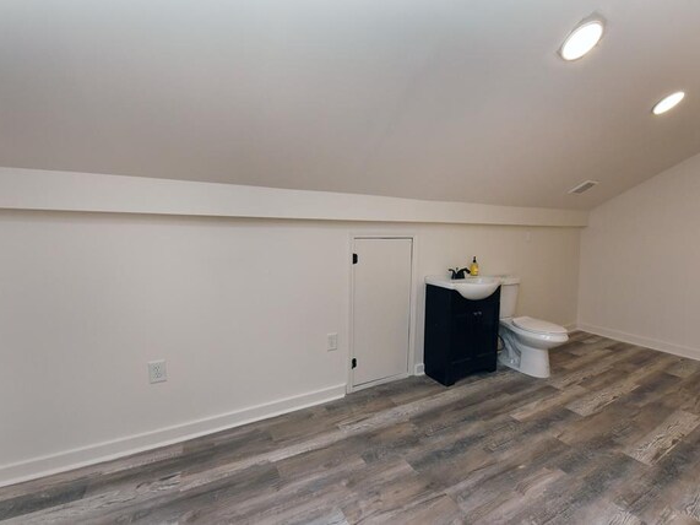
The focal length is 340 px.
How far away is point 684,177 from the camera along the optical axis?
304cm

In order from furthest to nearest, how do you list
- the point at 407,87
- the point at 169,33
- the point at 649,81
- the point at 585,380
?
the point at 585,380, the point at 649,81, the point at 407,87, the point at 169,33

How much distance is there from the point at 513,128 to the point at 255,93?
1.51 m

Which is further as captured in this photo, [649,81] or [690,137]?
[690,137]

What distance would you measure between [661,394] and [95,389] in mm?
3718

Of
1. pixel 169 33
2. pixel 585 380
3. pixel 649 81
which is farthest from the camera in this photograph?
pixel 585 380

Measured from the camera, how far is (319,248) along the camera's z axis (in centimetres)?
234

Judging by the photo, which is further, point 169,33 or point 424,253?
point 424,253

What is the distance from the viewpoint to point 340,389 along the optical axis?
2.49 m

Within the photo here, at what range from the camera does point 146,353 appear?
1.94 meters

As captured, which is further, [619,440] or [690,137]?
[690,137]

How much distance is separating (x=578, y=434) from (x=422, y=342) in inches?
47.5

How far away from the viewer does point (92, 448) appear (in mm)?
1852

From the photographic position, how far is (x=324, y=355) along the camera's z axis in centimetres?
243

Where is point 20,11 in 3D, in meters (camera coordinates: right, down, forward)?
(-1.00, -0.76, 1.08)

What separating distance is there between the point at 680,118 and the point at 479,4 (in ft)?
7.23

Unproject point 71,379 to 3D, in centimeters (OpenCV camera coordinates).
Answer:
(-141, 60, 180)

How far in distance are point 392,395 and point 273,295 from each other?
1152 millimetres

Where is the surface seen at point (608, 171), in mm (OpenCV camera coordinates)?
(2321, -818, 2930)

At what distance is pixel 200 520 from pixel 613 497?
6.11 ft

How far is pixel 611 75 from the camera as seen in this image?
1.80 metres

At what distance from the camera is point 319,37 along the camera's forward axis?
131 cm

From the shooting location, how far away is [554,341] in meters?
2.61
